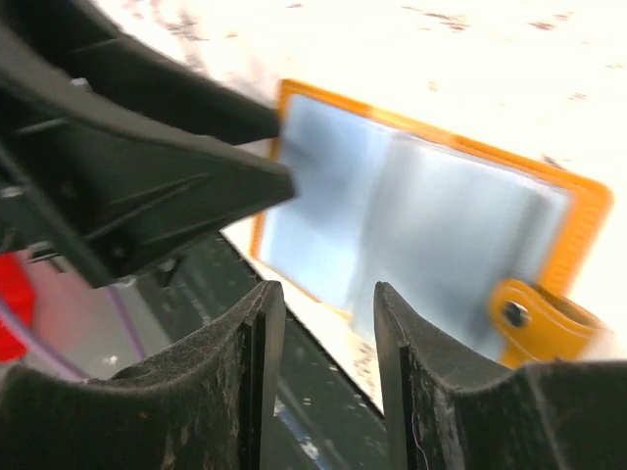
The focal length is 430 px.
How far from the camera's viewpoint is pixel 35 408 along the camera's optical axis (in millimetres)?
37

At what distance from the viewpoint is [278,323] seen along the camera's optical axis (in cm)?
13.4

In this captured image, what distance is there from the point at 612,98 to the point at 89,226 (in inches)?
7.08

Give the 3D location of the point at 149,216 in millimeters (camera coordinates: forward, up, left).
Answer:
(167, 7, 63)

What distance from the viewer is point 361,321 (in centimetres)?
21.3

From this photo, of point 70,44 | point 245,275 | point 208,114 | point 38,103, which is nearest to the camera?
point 38,103

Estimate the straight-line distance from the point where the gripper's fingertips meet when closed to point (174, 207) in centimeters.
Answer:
6.8

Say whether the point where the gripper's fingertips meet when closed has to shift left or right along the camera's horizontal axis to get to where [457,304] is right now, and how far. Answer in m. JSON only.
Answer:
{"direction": "right", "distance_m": 0.056}

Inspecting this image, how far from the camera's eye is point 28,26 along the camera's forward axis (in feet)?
0.566

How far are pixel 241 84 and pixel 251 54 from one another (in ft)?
0.060

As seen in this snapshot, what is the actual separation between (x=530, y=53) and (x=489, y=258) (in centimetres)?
7.5

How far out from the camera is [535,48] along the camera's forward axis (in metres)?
0.139

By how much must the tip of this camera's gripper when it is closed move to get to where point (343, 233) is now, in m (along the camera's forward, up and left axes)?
(0.062, 0.020, -0.010)

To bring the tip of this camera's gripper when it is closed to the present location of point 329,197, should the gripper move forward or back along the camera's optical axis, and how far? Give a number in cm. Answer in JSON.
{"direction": "forward", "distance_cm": 6.5}

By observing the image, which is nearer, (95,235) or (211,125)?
(95,235)

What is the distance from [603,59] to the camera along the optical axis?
126 millimetres

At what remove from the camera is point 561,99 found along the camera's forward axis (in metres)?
0.136

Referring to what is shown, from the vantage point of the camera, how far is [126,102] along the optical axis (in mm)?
197

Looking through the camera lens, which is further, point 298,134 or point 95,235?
point 298,134

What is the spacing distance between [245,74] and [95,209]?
12.5 centimetres

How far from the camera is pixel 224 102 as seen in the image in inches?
8.08

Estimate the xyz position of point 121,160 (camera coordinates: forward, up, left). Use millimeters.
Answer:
(151, 26, 66)

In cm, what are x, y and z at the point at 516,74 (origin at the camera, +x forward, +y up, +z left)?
(14.5, 5.6, -7.2)

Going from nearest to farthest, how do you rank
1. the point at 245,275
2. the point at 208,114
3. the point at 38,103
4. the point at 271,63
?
the point at 38,103
the point at 208,114
the point at 271,63
the point at 245,275

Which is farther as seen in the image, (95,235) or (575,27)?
(95,235)

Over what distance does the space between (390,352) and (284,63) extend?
0.174m

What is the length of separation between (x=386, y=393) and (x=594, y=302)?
0.291 feet
